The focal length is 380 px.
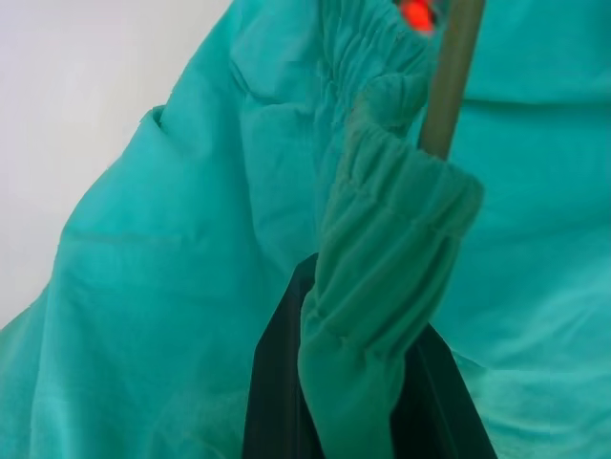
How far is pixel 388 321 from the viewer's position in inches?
2.38

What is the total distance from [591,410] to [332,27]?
0.141 meters

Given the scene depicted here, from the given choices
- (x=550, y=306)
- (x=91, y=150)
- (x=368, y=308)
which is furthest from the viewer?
(x=91, y=150)

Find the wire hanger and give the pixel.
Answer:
[449, 77]

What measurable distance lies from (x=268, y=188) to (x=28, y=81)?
0.200 m

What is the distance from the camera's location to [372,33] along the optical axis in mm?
96

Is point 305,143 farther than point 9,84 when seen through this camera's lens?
No

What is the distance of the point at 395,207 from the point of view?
0.058 meters

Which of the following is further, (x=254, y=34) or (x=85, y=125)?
(x=85, y=125)

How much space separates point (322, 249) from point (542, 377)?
9.9 centimetres

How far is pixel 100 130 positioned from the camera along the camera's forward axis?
0.650 feet

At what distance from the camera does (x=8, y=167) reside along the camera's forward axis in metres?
0.211

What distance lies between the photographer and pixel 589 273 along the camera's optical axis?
11.4cm

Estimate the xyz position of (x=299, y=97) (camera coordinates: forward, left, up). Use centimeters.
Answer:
(11.6, 0.2, 4.2)

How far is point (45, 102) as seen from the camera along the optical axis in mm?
214

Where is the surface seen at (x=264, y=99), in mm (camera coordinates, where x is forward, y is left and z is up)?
(122, 13, 43)

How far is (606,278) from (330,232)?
4.00 inches

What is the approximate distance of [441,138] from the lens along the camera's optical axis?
6.4 cm
